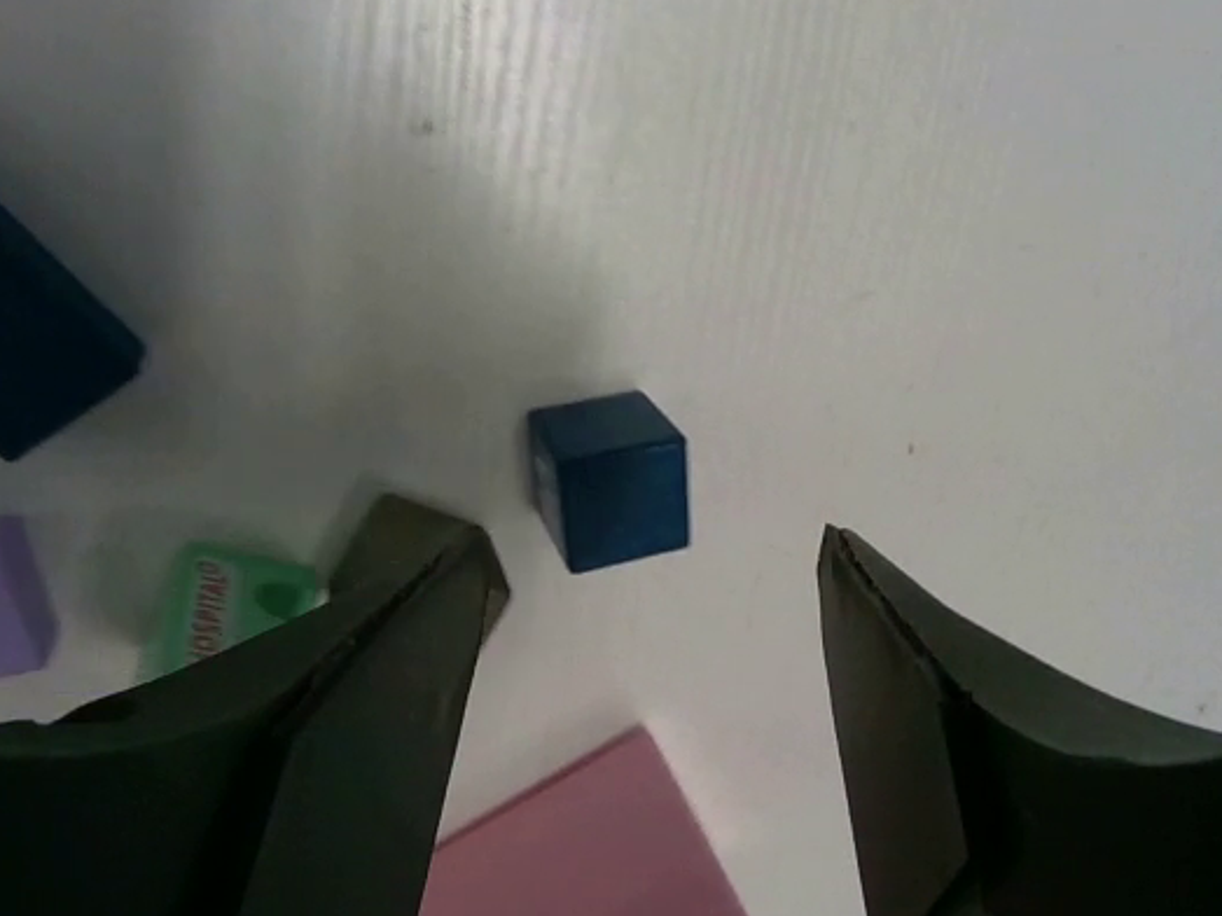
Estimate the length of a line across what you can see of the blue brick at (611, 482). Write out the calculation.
Physical size ≈ 3.8 cm
Endpoints: (596, 400), (626, 559)
Size in the image = √((626 - 596)² + (559 - 400)²) = 162 px
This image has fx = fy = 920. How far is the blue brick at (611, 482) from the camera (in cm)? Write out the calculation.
Depth = focal length × physical size / size in the image = 920 × 3.8 / 162 = 21.6 cm
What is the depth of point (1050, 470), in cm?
29.3
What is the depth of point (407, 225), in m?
0.190
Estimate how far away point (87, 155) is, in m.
0.164
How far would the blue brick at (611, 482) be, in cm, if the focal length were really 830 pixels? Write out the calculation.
Depth = focal length × physical size / size in the image = 830 × 3.8 / 162 = 19.5 cm
